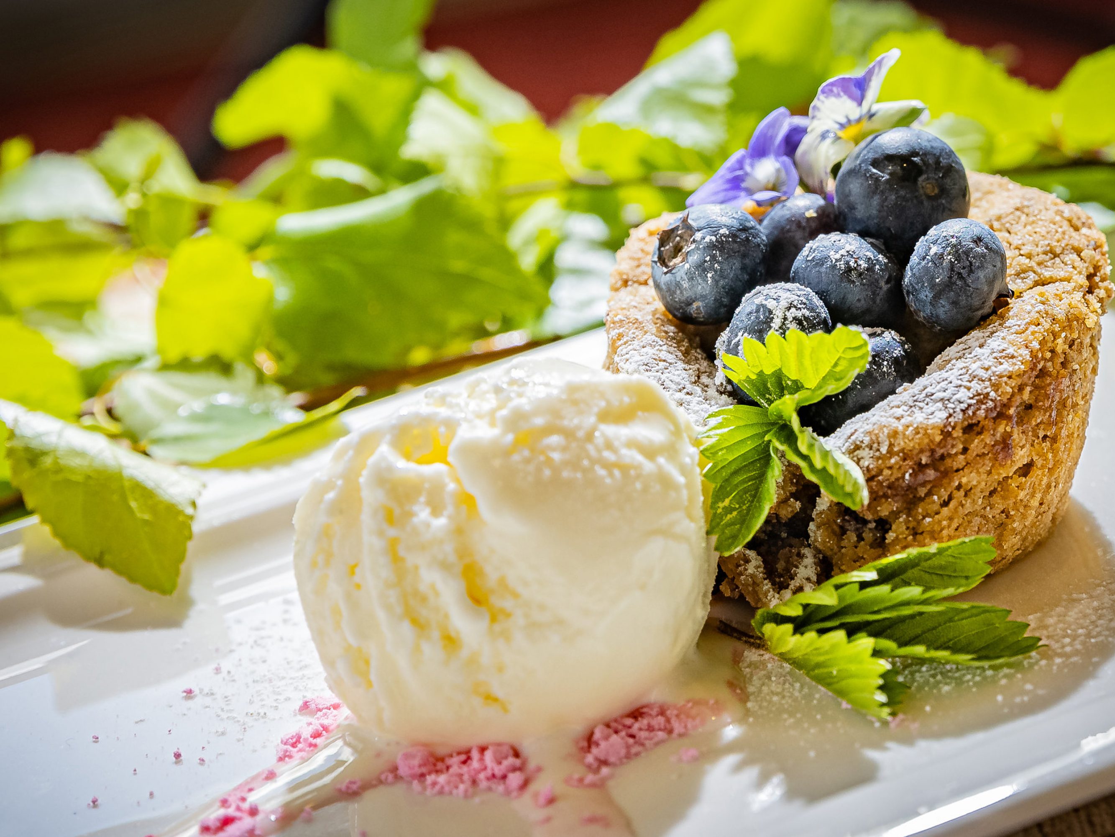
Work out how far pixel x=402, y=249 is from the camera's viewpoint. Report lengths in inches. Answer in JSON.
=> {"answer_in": 11.8}
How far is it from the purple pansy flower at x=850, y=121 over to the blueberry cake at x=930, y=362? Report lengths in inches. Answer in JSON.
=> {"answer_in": 1.5}
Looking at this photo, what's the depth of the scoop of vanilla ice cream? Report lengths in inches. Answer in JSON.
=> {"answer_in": 7.9}
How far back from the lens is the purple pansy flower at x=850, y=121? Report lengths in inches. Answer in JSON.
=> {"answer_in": 9.3}
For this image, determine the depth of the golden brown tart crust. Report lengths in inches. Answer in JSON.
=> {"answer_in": 8.1}
